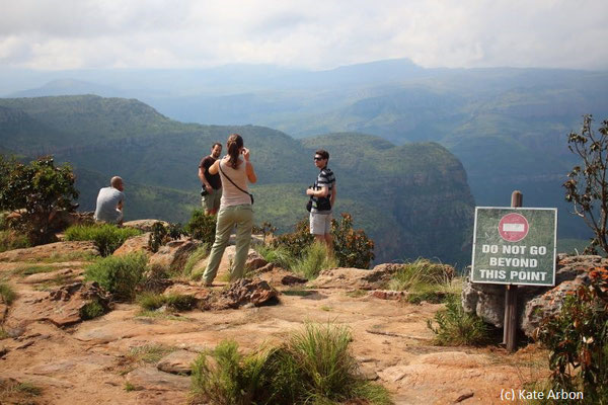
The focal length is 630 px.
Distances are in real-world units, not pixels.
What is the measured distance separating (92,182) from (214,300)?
61.8 metres

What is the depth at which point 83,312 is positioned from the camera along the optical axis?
6.65 m

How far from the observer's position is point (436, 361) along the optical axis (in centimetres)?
494

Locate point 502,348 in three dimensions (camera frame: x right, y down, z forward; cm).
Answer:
(177, 131, 562)

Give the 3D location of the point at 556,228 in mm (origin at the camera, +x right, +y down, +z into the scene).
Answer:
(2253, 230, 5586)

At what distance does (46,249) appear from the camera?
1066 centimetres

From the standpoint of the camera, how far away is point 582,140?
1398 cm

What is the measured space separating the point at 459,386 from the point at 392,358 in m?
0.84

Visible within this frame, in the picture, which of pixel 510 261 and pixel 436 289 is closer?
pixel 510 261

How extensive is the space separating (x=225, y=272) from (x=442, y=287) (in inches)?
118

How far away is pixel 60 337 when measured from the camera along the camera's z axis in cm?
586

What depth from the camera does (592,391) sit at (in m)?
3.90

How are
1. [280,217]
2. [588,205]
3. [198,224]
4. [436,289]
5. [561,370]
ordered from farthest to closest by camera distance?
[280,217] > [588,205] > [198,224] > [436,289] > [561,370]

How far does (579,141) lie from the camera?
14.1 m

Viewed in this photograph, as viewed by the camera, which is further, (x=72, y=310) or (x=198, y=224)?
(x=198, y=224)

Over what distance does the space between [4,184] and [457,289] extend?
408 inches

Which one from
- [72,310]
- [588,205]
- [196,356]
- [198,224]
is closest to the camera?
[196,356]

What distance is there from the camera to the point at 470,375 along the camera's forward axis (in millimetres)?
4656

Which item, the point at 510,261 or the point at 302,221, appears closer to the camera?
the point at 510,261

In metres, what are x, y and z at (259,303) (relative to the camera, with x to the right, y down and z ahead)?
(-0.49, 1.13, 7.02)

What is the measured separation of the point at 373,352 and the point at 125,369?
2.07m

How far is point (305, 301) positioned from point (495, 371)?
3.07 m

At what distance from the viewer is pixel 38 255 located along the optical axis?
404 inches
